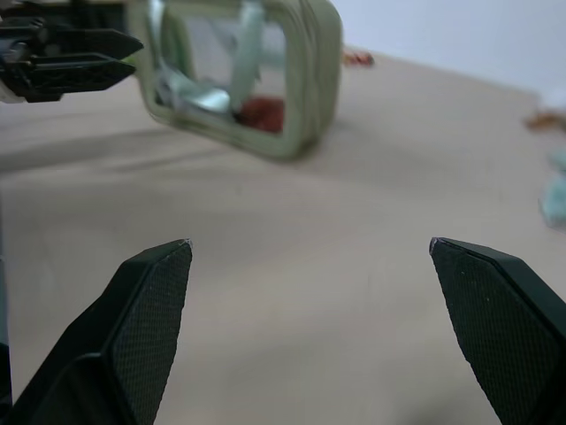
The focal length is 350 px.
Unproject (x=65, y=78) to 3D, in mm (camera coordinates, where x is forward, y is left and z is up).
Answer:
(282, 173, 108)

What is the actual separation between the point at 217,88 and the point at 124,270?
1.181ft

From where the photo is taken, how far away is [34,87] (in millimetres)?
282

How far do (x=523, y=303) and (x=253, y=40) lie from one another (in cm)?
31.1

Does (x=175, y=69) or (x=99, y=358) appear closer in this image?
(x=99, y=358)

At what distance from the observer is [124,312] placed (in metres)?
0.06

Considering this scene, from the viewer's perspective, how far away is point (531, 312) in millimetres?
63

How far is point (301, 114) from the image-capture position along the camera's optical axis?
1.091 feet

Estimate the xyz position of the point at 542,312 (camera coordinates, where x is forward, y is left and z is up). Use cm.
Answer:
(6.1, -4.7, -1.8)

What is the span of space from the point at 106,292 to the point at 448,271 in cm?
8.3

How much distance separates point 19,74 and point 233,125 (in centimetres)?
19.2

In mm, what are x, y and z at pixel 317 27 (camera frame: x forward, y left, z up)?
(309, -36, 163)

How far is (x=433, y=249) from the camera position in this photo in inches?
4.01

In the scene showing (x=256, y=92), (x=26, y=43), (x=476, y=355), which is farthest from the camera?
(x=256, y=92)

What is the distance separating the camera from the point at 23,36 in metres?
0.27

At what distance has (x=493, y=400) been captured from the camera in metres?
0.07

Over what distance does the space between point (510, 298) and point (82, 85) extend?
0.34 meters

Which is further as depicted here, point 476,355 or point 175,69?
point 175,69

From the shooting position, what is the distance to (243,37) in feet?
1.03

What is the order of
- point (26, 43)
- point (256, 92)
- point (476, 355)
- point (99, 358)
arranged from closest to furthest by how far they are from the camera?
point (99, 358) < point (476, 355) < point (26, 43) < point (256, 92)

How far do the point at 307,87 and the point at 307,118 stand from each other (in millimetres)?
30

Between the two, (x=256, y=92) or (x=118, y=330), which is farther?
(x=256, y=92)

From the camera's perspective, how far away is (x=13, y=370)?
0.19 metres
